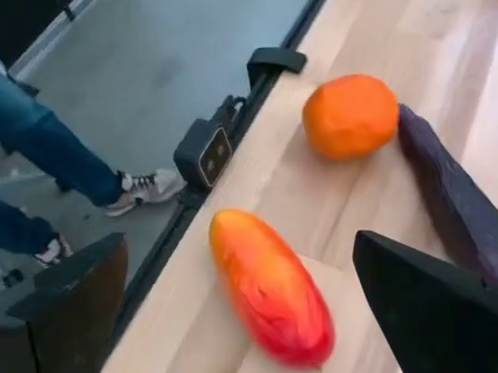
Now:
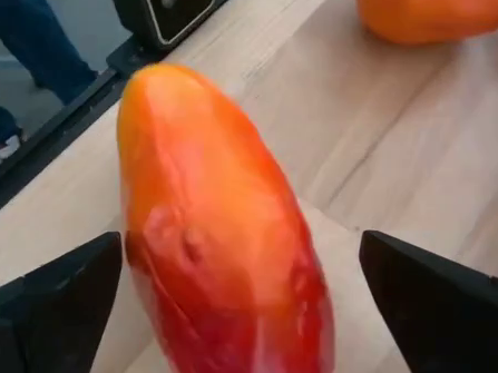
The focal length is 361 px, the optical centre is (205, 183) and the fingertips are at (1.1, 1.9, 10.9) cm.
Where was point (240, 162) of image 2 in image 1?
[273, 251]
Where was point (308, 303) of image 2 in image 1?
[317, 308]
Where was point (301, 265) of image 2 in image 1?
[309, 292]
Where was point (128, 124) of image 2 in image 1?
[217, 242]
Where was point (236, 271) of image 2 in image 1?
[283, 299]
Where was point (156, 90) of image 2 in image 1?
[227, 223]
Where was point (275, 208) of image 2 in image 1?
[293, 269]
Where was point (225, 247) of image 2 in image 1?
[276, 290]
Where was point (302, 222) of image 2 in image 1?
[306, 273]
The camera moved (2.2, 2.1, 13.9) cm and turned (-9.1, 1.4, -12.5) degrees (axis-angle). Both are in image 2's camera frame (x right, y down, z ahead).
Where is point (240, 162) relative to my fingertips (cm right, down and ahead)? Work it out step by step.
In image 1: (273, 251)
Lens distortion: small
Without the rotation = (273, 251) rotated by (9.1, -1.4, 12.5) degrees = (253, 205)
Parallax in y = 205 − 162 = 43 px
Pixels from centre = 205 − 183 = 22 px
Depth = (focal length × move down − pixels from centre × move ahead) / parallax = (361 × 2.1 − 22 × 13.9) / 43 = (758.1 − 305.8) / 43 = 452.3 / 43 = 10.5 cm
Right of the camera = (x − centre x) × depth / focal length = (240 − 205) × 10.5 / 361 = 1.0 cm
Down from the camera = (y − centre y) × depth / focal length = (162 − 183) × 10.5 / 361 = -0.6 cm
Offset = (right, down, depth) − fingertips = (1.0, -0.6, 10.5) − (1.1, 1.9, 10.9) = (-0.1, -2.5, -0.4) cm
Between the fingers? no
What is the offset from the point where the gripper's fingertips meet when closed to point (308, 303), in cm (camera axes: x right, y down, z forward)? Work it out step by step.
In image 1: (317, 308)
Lens distortion: small, but the parallax is too slight for a reliable depth
Depth ≈ 9.1 cm
Right of the camera = (x − centre x) × depth / focal length = (308 − 205) × 9.1 / 361 = 2.6 cm
Down from the camera = (y − centre y) × depth / focal length = (303 − 183) × 9.1 / 361 = 3.0 cm
Offset = (right, down, depth) − fingertips = (2.6, 3.0, 9.1) − (1.1, 1.9, 10.9) = (1.5, 1.1, -1.8) cm
Between the fingers? yes
